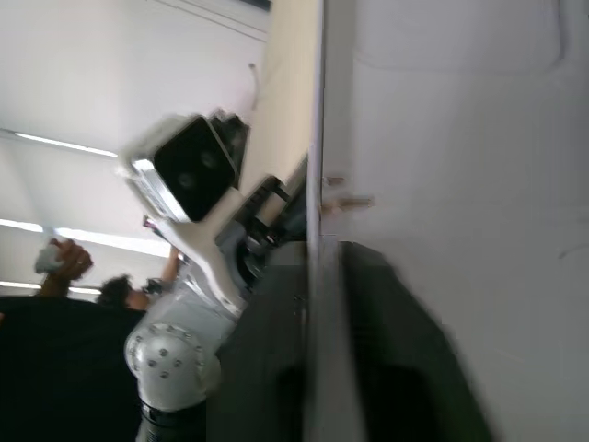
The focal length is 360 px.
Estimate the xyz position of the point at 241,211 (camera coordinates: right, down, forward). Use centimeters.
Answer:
(-2.2, -0.4, 16.9)

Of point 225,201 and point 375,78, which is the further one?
point 225,201

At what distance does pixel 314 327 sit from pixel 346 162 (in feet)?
0.19

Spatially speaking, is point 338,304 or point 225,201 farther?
point 225,201

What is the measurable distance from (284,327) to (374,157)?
0.07 meters

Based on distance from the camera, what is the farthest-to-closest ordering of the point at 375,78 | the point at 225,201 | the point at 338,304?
1. the point at 225,201
2. the point at 375,78
3. the point at 338,304

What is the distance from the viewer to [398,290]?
73 mm

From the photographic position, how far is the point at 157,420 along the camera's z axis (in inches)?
9.71

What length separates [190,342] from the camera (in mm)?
234

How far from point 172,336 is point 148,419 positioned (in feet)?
0.23

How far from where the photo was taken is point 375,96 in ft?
0.43

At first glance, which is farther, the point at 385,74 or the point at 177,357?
the point at 177,357

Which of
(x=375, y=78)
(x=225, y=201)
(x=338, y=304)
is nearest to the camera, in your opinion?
(x=338, y=304)

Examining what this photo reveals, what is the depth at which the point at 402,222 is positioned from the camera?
114mm

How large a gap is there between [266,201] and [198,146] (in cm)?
4.5

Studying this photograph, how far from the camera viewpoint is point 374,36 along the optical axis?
13.6 centimetres

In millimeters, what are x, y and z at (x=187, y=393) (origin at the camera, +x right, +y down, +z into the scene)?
(-68, 115, 240)

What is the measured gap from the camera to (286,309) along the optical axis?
6.9cm

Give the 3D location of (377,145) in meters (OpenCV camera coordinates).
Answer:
(0.030, -0.026, 0.124)

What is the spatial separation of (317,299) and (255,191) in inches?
3.74

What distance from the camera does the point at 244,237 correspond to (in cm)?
16.5

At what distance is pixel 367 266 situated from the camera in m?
0.08
